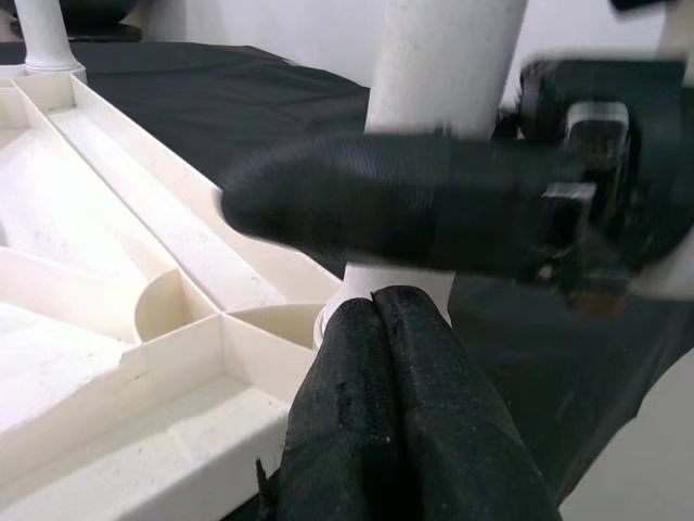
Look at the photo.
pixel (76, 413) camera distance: 128 mm
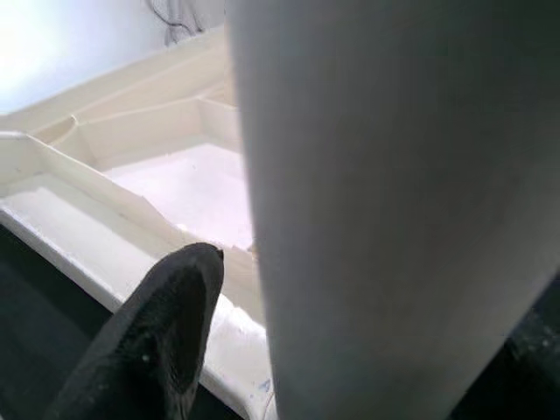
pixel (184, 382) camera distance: 74 mm
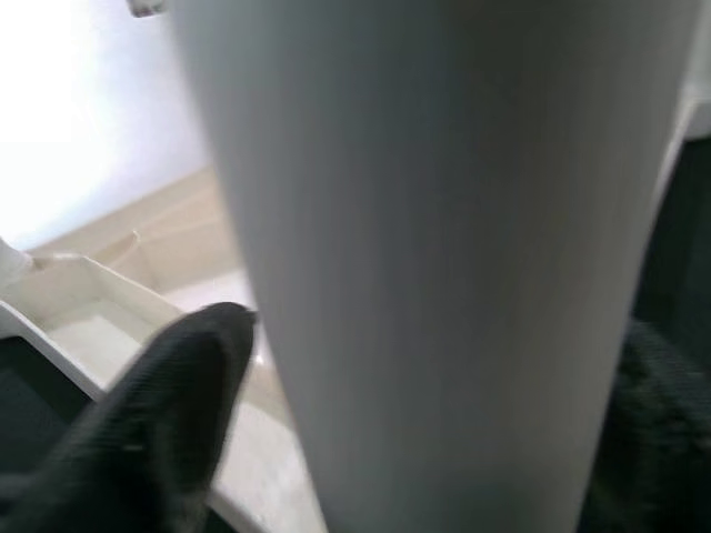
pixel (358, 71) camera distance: 56 mm
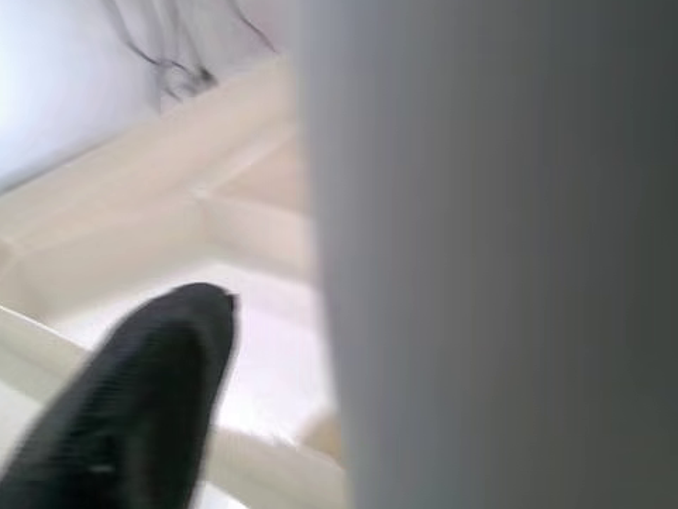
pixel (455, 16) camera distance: 71 mm
